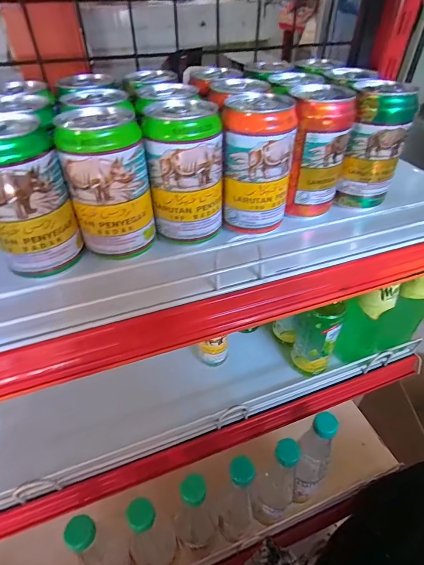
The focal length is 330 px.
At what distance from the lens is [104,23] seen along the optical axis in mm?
384

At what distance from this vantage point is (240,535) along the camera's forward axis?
0.53 meters

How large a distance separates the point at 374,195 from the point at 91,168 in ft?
0.94

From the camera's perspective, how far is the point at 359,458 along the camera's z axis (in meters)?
0.65

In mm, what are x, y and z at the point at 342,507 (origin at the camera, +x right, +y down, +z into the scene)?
(230, 396, 584)

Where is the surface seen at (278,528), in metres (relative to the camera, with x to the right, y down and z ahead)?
(0.110, 0.404, 0.546)

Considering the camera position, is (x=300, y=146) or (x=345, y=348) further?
(x=345, y=348)

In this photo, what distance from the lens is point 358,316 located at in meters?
0.45

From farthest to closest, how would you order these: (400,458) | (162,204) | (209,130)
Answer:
(400,458)
(162,204)
(209,130)

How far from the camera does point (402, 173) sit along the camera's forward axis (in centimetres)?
44.4

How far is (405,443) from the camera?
76.9 cm

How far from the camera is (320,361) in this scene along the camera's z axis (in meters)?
0.47

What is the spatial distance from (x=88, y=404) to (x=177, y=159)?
0.38 m

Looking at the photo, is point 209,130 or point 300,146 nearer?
point 209,130

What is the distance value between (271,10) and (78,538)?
65.3cm

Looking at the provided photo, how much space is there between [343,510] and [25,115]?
72.0 centimetres

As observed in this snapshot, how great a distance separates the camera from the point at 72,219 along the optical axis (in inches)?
10.76

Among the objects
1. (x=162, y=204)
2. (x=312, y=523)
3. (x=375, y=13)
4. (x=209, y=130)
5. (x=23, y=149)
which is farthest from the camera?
(x=312, y=523)

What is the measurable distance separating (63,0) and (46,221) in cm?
24.8

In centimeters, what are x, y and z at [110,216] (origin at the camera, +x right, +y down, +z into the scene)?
(-8.1, -5.3, 26.5)

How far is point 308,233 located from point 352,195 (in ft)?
0.20

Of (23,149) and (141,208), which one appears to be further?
(141,208)

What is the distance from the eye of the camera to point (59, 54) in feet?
1.18
